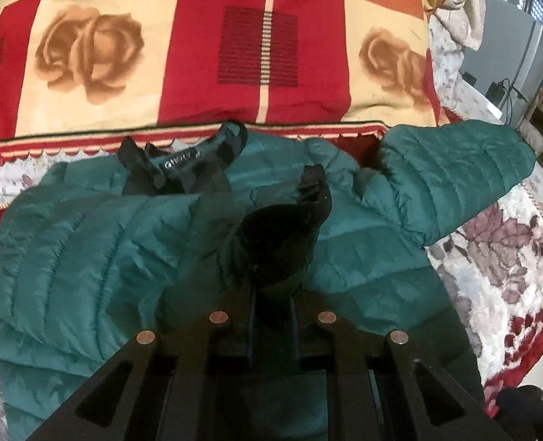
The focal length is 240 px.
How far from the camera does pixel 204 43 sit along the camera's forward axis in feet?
0.838

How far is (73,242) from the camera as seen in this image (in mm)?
130

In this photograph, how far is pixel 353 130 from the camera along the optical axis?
36.3cm

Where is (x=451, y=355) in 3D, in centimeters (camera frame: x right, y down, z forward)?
(15.4, 11.6, 13.3)

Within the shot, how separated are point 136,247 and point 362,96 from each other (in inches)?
14.95

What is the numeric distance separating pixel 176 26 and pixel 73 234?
0.301m

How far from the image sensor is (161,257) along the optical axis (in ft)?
0.467

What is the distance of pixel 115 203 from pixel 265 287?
0.151 meters

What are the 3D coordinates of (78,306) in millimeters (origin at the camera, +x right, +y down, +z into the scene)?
(-117, 53, 101)

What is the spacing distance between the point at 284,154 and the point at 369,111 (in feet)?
0.654

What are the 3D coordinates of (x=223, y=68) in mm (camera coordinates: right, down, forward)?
(-66, -210, 276)

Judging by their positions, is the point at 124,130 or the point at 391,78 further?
the point at 391,78

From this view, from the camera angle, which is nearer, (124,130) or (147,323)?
(147,323)

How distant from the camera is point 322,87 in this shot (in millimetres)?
320

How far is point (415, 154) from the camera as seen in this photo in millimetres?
243

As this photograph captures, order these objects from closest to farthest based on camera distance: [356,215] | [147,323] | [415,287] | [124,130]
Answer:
[147,323], [415,287], [356,215], [124,130]

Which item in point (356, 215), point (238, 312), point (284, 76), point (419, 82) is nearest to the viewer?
point (238, 312)

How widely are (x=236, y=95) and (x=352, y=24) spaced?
25.3 centimetres

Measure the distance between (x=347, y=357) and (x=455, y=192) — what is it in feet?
0.869

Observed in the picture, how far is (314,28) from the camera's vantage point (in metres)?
0.285

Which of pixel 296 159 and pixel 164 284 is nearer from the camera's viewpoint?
pixel 164 284

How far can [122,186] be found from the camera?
230mm

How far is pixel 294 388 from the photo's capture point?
0.396 ft
